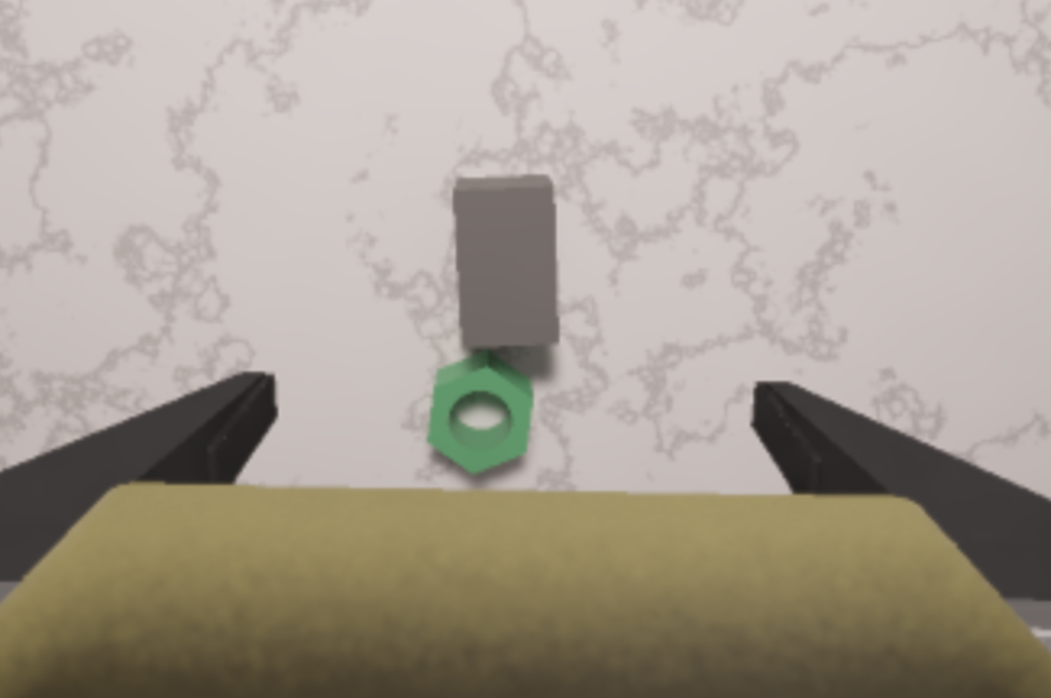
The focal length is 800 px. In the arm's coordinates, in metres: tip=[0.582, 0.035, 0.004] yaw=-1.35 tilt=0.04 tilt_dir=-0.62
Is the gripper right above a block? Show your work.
Block: at (506, 260)
Where the gripper would land: (509, 304)
Gap right in the picture ≈ -0.001 m
Gap up in the picture ≈ 0.014 m
Picture right, in the arm's axes = (cos(yaw), sin(yaw)) = (cos(-1.35), sin(-1.35)) = (0.219, -0.976)
Picture up, in the arm's axes = (-sin(yaw), cos(yaw)) = (0.976, 0.219)
Move = gap right * picture right + gap up * picture up = -0.001 * (0.219, -0.976) + 0.014 * (0.976, 0.219) = (0.013, 0.004) m
Goal = tip + move = (0.582, 0.035) + (0.013, 0.004) = (0.595, 0.039) m
Length of the move = sqrt(0.013^2 + 0.004^2) = 0.014 m
Lined up (within 0.02 m)? 0.014 < 0.02, so yes
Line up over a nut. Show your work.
Nut: at (473, 437)
Where the gripper would land: (509, 304)
Gap right in the picture ≈ -0.011 m
Gap up in the picture ≈ -0.052 m
Picture right, in the arm's axes = (cos(yaw), sin(yaw)) = (cos(-1.35), sin(-1.35)) = (0.219, -0.976)
Picture up, in the arm's axes = (-sin(yaw), cos(yaw)) = (0.976, 0.219)
Move = gap right * picture right + gap up * picture up = -0.011 * (0.219, -0.976) + (-0.052) * (0.976, 0.219) = (-0.053, -0.001) m
Goal = tip + move = (0.582, 0.035) + (-0.053, -0.001) = (0.529, 0.034) m
Length of the move = sqrt((-0.053)^2 + (-0.001)^2) = 0.053 m
Lined up to begin with (within 0.02 m)? 0.053 >= 0.02, so no
